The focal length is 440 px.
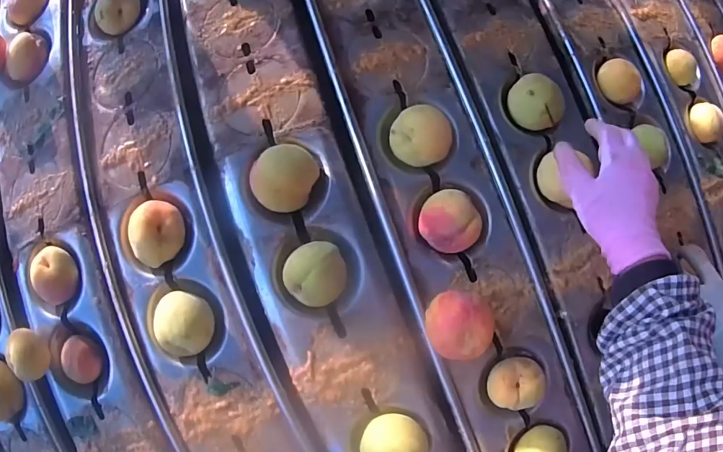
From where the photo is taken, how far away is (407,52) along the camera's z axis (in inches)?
17.65

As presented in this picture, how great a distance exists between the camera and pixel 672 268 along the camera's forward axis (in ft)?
0.985

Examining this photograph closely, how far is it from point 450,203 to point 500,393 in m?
0.195

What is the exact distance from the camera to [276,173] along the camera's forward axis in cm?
39.2

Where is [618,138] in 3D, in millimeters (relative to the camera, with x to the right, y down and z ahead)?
(244, -85, 369)

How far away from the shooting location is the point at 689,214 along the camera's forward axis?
0.457 metres

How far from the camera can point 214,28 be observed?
16.85 inches

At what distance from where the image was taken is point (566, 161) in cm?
37.9

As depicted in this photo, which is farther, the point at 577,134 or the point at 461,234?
the point at 577,134

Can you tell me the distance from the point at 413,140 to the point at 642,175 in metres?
0.224

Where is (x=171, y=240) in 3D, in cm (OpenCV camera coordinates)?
(-18.3, 1.4, 39.7)

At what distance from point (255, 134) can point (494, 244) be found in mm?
265

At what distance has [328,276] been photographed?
403 mm

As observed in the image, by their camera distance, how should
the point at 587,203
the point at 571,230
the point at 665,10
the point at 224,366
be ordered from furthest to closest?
1. the point at 665,10
2. the point at 571,230
3. the point at 224,366
4. the point at 587,203

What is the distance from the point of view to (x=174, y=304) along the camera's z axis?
38.1 cm

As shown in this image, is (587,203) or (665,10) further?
(665,10)

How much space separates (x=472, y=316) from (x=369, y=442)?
0.156 metres

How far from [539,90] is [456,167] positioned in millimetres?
122

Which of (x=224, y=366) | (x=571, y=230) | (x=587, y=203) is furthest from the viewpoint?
(x=571, y=230)

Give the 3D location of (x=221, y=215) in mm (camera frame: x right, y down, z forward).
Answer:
(-136, -10, 417)

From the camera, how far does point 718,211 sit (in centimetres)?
46.2

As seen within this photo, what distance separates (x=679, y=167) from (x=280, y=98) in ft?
1.619

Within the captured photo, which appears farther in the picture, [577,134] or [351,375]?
[577,134]
